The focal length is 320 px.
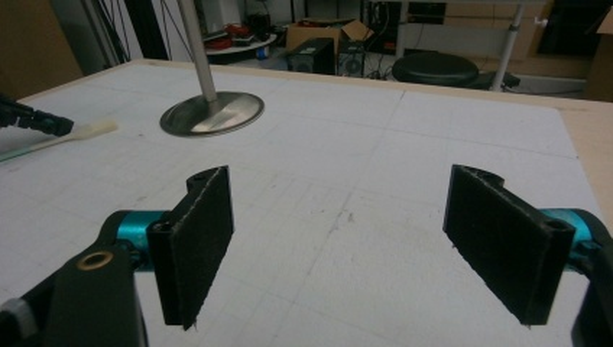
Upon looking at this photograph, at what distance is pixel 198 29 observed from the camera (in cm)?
39.0

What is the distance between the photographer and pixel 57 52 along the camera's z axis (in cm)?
170.5

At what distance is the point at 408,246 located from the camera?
0.23 metres

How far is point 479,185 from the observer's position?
0.09 m

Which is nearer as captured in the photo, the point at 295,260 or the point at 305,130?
the point at 295,260

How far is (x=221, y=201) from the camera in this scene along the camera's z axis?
0.313 feet

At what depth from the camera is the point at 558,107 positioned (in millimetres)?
406

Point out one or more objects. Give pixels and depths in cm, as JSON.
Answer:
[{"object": "brush", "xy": [90, 130], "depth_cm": 43.2}]

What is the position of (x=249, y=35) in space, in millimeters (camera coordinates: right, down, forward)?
(-578, -1390, 3166)

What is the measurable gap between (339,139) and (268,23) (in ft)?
11.81

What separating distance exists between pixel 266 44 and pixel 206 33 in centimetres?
62.3

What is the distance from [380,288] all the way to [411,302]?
0.80 inches

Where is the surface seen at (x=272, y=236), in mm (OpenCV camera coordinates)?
(-27, 51, 252)

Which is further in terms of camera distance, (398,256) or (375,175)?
(375,175)

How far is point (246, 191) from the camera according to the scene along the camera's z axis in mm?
301

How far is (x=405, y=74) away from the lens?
3.832ft

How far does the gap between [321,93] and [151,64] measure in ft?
1.43

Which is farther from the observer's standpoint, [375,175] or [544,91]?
[544,91]
